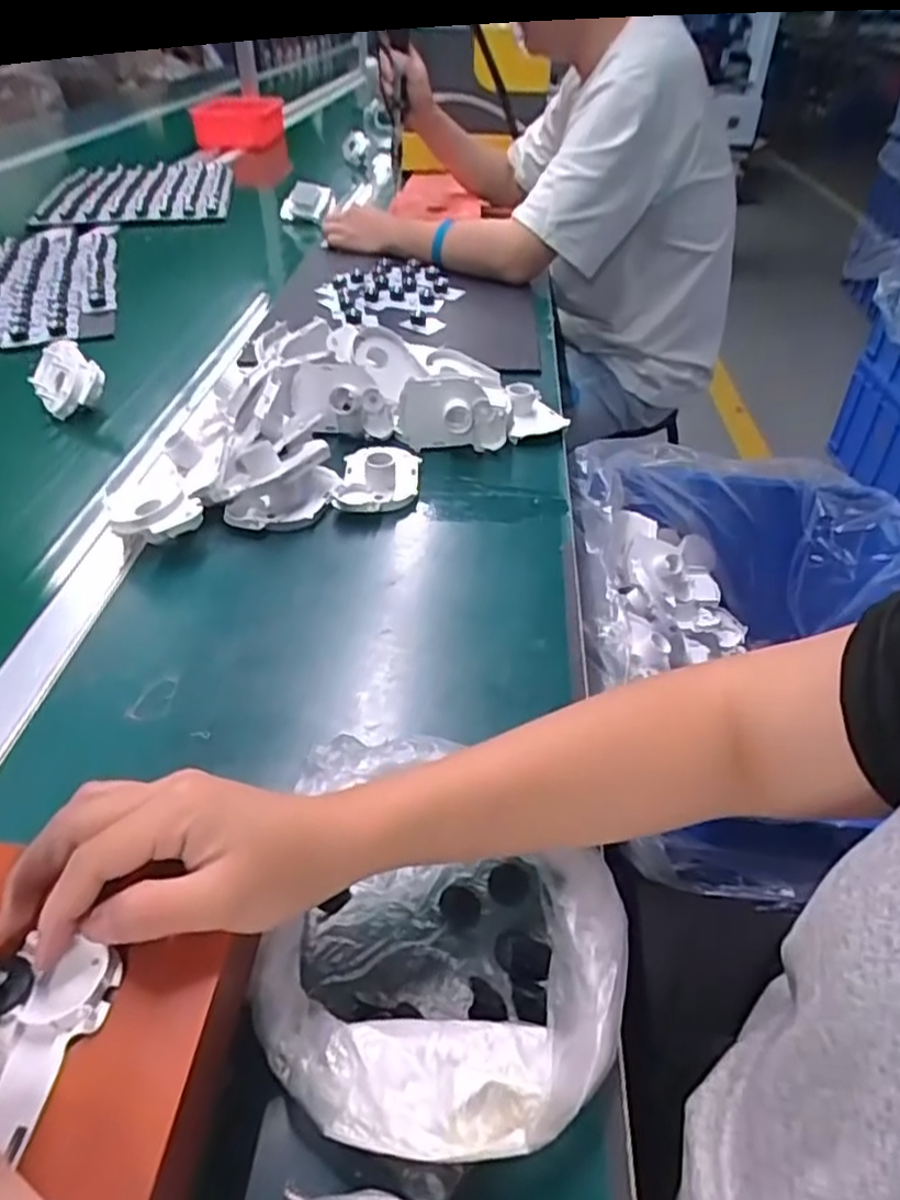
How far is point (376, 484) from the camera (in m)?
0.623
